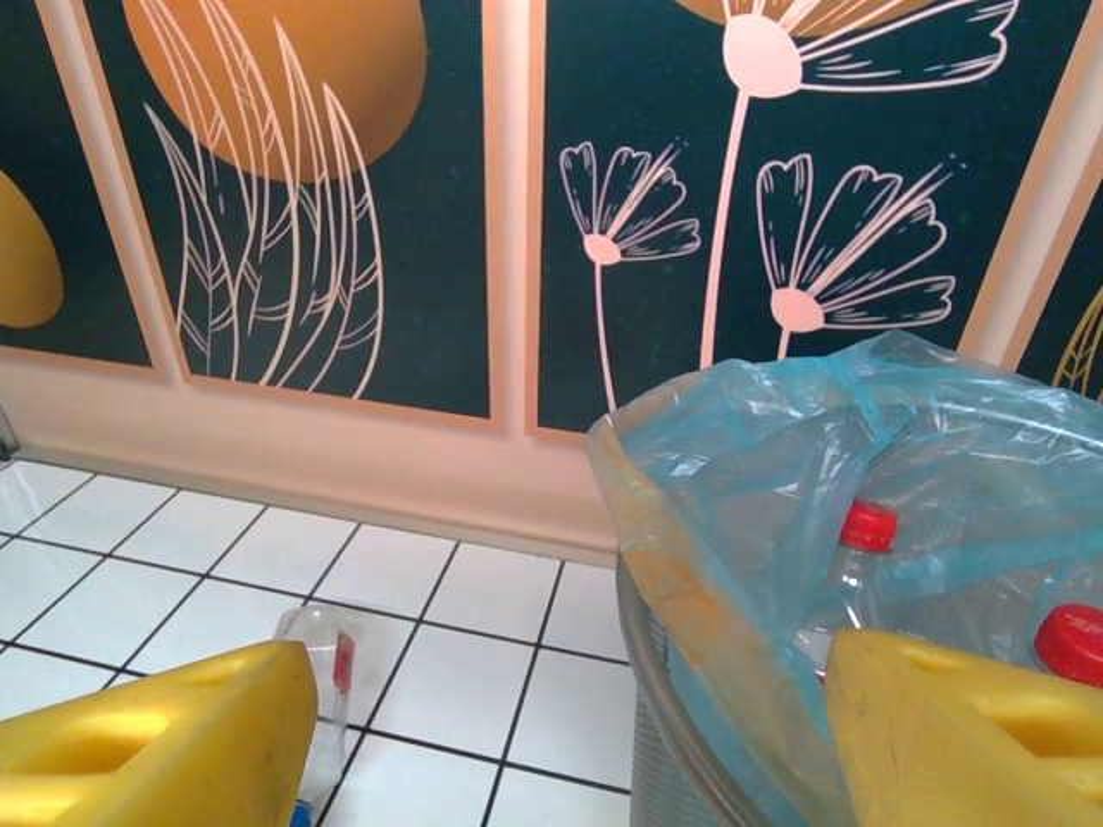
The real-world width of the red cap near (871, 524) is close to 2.5 centimetres.
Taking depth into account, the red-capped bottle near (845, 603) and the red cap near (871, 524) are 4.7 centimetres apart.
